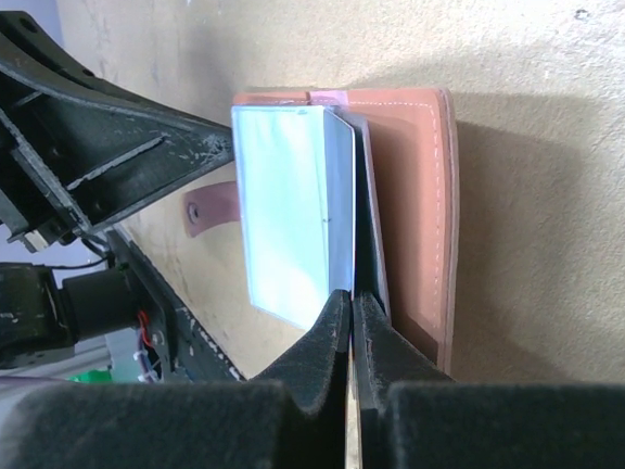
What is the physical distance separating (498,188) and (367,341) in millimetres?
57

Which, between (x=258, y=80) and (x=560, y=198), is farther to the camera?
(x=258, y=80)

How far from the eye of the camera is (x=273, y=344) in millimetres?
269

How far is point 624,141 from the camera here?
9.3 centimetres

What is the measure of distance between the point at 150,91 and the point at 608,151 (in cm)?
32.7

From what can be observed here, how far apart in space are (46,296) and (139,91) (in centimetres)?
19.9

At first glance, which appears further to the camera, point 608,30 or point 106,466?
point 608,30

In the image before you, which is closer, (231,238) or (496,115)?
(496,115)

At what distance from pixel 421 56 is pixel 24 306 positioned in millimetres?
402

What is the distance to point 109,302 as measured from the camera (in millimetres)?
459

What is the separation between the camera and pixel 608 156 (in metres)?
0.096

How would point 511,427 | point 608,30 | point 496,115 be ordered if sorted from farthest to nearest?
point 496,115, point 608,30, point 511,427

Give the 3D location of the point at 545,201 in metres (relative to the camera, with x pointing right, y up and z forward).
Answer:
(0.057, 0.008, 0.111)

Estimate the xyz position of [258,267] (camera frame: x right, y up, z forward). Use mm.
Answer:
(-23, -15, 210)

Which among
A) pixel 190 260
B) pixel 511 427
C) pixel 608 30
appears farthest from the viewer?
pixel 190 260

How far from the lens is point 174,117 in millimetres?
222

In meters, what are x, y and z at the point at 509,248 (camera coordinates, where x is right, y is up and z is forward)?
(0.053, -0.004, 0.122)

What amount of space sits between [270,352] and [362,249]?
155 millimetres

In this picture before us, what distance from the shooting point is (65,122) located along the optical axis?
223 millimetres

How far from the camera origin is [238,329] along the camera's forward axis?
12.23 inches

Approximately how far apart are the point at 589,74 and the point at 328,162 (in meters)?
0.077

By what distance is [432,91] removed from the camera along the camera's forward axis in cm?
11.9

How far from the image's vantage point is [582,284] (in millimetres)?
107
